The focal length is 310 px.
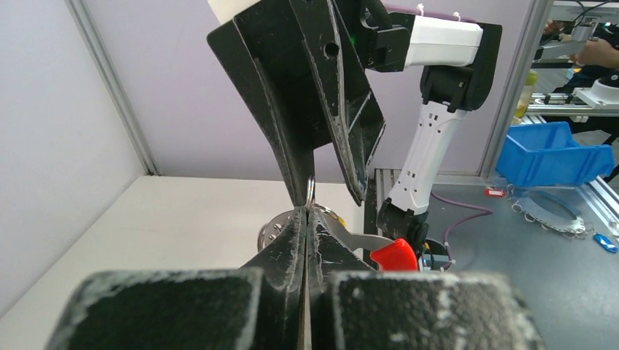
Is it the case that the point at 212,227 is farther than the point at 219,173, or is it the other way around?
the point at 219,173

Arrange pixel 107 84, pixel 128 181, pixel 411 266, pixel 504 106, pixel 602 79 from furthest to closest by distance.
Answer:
pixel 602 79 → pixel 128 181 → pixel 107 84 → pixel 504 106 → pixel 411 266

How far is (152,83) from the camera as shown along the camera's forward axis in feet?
2.82

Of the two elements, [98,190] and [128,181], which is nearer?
[98,190]

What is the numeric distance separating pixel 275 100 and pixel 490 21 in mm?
695

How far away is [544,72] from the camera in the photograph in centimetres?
136.0

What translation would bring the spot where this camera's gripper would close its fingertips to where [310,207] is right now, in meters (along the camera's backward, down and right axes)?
(-0.001, -0.003, 0.001)

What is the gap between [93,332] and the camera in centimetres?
3.0

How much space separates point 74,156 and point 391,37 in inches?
32.12

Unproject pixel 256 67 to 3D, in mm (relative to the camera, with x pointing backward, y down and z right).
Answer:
(-180, -62, -31)

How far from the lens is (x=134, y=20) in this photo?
30.09 inches

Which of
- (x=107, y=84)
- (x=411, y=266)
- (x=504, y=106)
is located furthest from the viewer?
(x=107, y=84)

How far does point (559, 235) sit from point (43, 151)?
3.802ft

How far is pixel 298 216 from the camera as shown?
130 millimetres

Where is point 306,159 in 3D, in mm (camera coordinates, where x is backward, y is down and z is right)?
(-190, -10, -3)

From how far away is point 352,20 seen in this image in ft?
0.92

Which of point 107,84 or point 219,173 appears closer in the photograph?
point 107,84

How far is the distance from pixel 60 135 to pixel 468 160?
1.03m

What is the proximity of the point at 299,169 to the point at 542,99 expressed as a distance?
4.632 feet

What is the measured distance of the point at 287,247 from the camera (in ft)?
0.31

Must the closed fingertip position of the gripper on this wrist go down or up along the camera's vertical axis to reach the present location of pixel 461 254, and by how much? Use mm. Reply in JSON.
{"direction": "down", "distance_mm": 149}

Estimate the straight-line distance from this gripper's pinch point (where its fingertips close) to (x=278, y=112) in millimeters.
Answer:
61

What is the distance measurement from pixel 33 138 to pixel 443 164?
995 millimetres

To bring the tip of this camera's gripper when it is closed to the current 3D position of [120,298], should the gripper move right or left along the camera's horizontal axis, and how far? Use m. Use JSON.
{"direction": "left", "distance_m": 0.018}

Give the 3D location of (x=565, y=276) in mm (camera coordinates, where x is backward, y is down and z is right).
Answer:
(-604, 195, 494)

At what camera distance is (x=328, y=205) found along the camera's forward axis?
0.82 m

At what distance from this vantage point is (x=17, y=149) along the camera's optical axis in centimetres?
63.8
